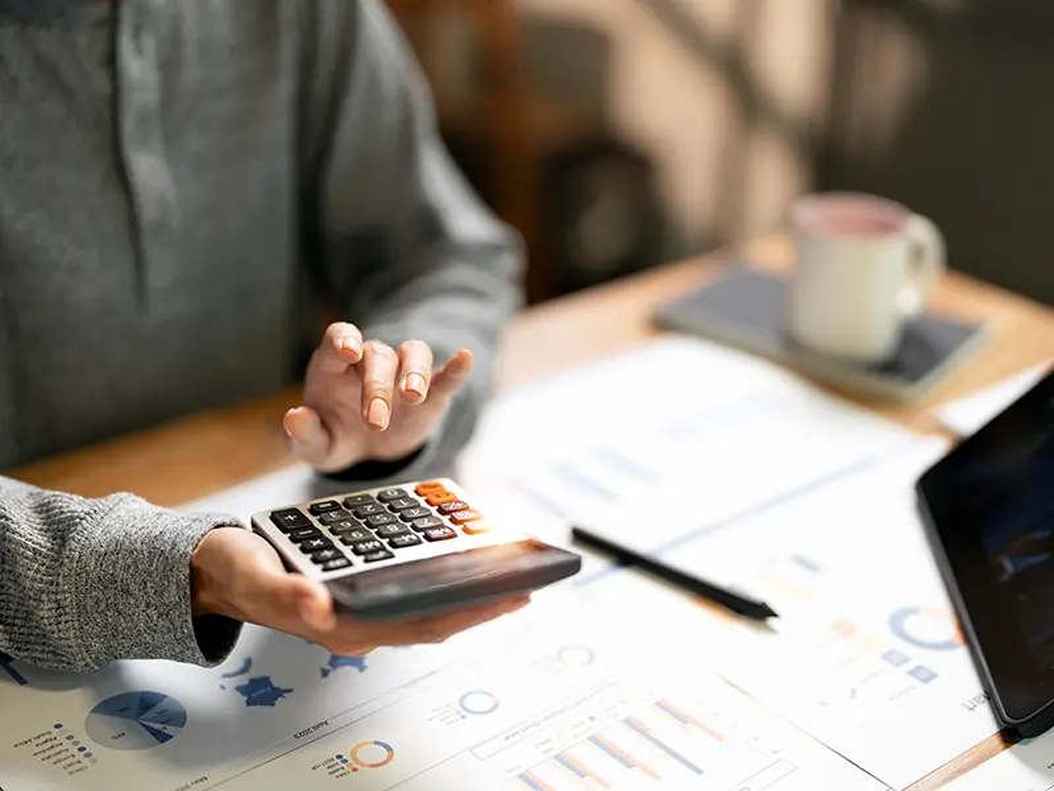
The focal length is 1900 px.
What length does the calculator have? Report lengths in cm. 14.0
Please check if the ribbed sweater cuff at pixel column 141, row 585's width goes beyond 10 cm. Return a boolean. False
What's the coffee mug at pixel column 859, row 274's width? Report lengths in cm. 8.5
